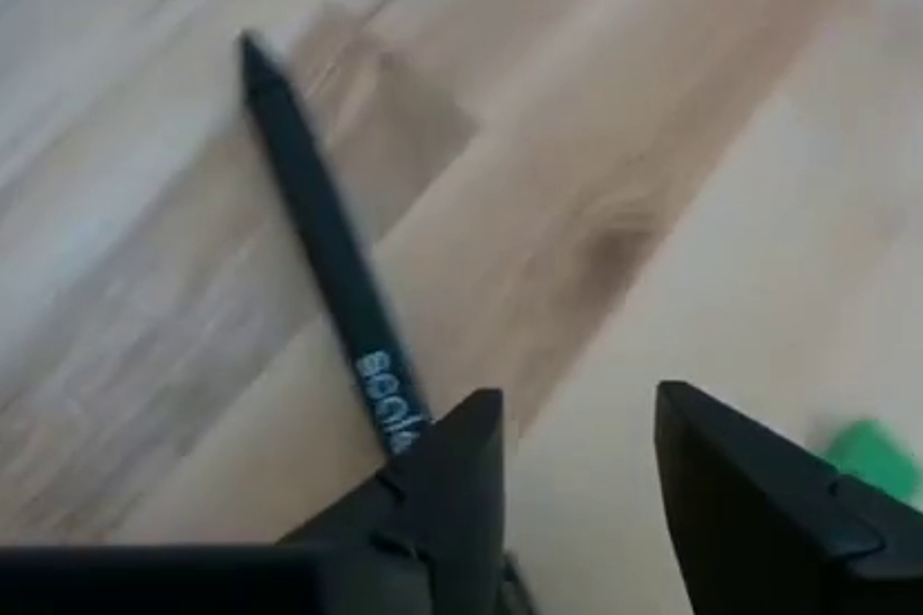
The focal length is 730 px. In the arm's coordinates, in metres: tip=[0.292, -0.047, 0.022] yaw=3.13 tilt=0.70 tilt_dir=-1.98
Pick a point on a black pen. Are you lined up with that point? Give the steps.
Black pen: at (367, 334)
Spot straight below the gripper: (533, 435)
Offset right in the image ≈ -0.031 m
Offset up in the image ≈ 0.017 m
Image right, in the arm's axes = (cos(yaw), sin(yaw)) = (cos(3.13), sin(3.13)) = (-1.000, 0.012)
Image up, in the arm's axes = (-sin(yaw), cos(yaw)) = (-0.012, -1.000)
Move = offset right × image right + offset up × image up = -0.031 × (-1.000, 0.012) + 0.017 × (-0.012, -1.000) = (0.031, -0.017) m
Goal = tip + move = (0.292, -0.047) + (0.031, -0.017) = (0.323, -0.064) m
Distance to move = √(0.031² + (-0.017)²) = 0.035 m
Lined up (within 0.02 m)? 0.035 ≥ 0.02, so no
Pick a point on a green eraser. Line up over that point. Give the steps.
Green eraser: at (868, 455)
Spot straight below the gripper: (533, 435)
Offset right in the image ≈ 0.069 m
Offset up in the image ≈ -0.003 m
Image right, in the arm's axes = (cos(yaw), sin(yaw)) = (cos(3.13), sin(3.13)) = (-1.000, 0.012)
Image up, in the arm's axes = (-sin(yaw), cos(yaw)) = (-0.012, -1.000)
Move = offset right × image right + offset up × image up = 0.069 × (-1.000, 0.012) + (-0.003) × (-0.012, -1.000) = (-0.069, 0.004) m
Goal = tip + move = (0.292, -0.047) + (-0.069, 0.004) = (0.223, -0.043) m
Distance to move = √((-0.069)² + 0.004²) = 0.069 m
Lined up already (within 0.02 m)? 0.069 ≥ 0.02, so no
